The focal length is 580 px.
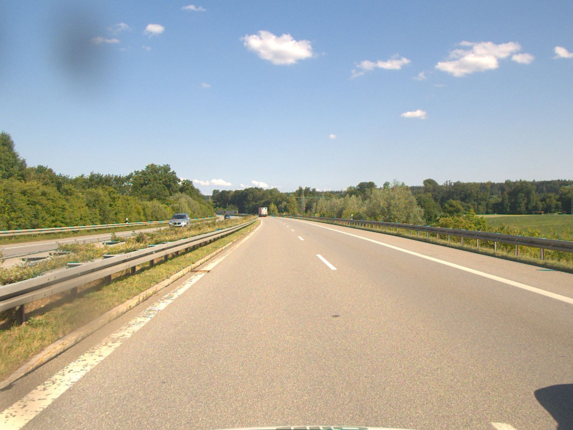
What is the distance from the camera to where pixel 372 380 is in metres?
5.40

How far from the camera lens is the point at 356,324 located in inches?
319

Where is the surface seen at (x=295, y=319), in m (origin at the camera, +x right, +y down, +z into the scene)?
(0.13, 1.47, 8.50)

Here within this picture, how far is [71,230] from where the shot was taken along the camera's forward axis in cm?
4571

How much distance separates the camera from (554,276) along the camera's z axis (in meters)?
13.8

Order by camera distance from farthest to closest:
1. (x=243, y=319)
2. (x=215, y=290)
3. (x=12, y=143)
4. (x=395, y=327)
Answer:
(x=12, y=143)
(x=215, y=290)
(x=243, y=319)
(x=395, y=327)

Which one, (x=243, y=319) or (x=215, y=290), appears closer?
(x=243, y=319)

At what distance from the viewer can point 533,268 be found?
15505 mm

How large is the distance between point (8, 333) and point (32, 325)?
53 centimetres

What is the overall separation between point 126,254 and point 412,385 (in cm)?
919

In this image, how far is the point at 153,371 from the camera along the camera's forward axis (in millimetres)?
5678

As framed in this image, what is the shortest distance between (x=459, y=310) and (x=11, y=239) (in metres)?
32.1

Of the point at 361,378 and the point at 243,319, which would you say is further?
the point at 243,319

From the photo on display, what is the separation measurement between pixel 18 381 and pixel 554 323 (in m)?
6.89

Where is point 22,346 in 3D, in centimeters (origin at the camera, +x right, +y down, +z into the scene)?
(-288, 137, 633)

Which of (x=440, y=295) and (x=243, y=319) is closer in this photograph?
(x=243, y=319)

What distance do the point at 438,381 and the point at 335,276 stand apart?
8791 mm

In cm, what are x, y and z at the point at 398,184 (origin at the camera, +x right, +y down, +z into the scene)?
(1478, -386, 7615)

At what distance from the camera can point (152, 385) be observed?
5315 mm

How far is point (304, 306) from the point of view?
984cm

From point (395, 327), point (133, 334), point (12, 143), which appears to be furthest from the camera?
point (12, 143)

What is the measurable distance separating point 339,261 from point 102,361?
518 inches

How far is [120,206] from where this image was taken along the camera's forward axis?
69.1 meters
